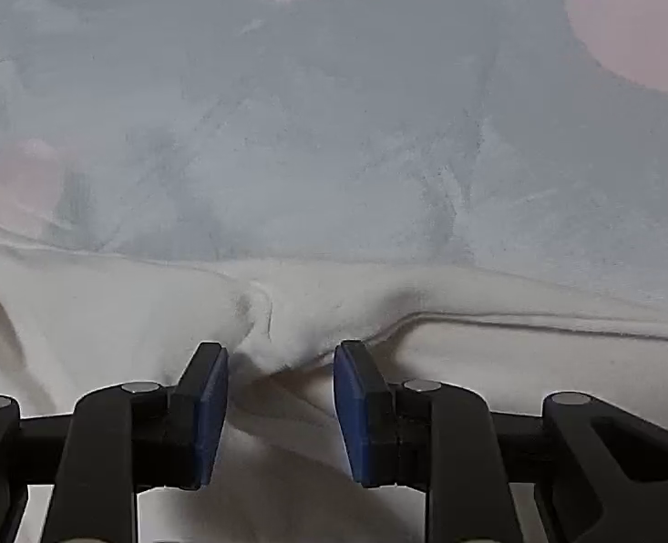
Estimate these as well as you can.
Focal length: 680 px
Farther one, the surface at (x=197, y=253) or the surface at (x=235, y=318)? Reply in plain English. Farther: the surface at (x=197, y=253)
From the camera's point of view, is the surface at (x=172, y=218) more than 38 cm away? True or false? False
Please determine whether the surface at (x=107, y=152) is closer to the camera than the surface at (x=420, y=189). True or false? False
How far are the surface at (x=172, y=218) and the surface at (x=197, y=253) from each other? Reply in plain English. About 2.0 cm.
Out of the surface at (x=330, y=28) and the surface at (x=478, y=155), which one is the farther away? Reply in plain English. The surface at (x=330, y=28) is further away.
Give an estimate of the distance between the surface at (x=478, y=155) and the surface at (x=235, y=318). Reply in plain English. Roughly 9.5 cm in a straight line.
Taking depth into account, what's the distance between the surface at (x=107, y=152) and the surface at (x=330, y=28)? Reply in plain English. 10.1 cm
